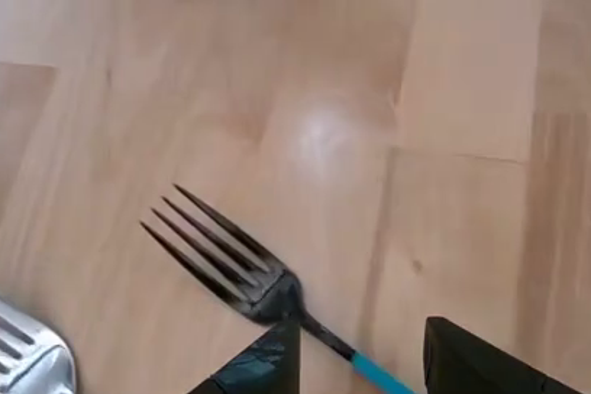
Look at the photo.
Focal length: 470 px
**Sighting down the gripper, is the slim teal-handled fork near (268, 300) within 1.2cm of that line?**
No.

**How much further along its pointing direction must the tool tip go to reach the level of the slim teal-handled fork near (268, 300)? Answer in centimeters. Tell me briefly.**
Still 4.8cm.

